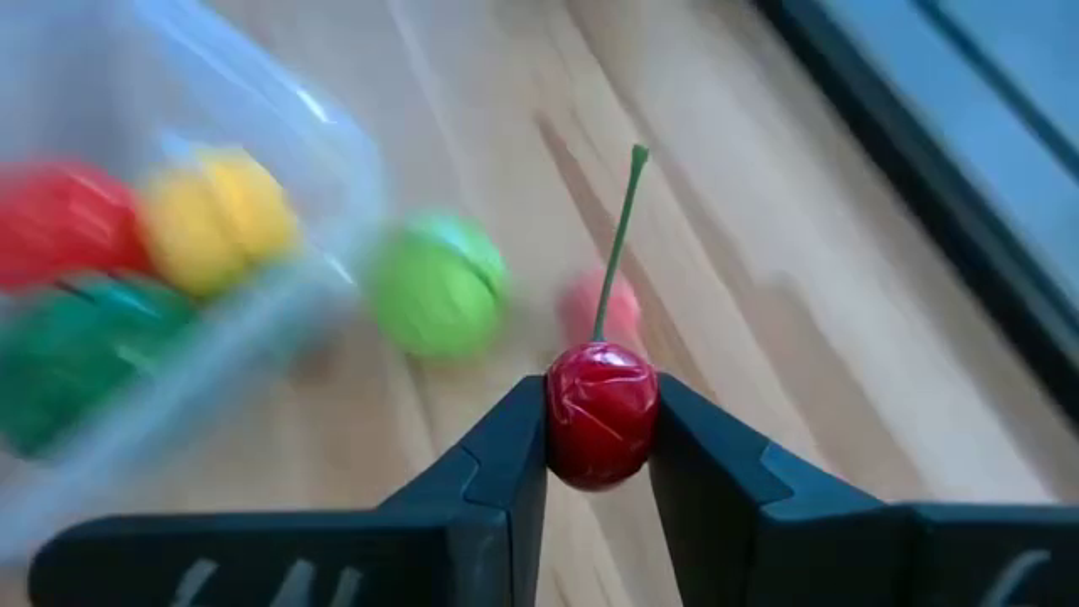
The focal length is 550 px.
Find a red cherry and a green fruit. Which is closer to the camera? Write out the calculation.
Red cherry: at (601, 378), depth ≈ 9.2 cm
Green fruit: at (435, 287), depth ≈ 18.7 cm
Depths: 9.2 < 18.7
Closer to the camera: red cherry
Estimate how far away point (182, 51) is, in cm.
23.8
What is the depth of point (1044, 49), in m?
1.22
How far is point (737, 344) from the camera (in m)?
0.22
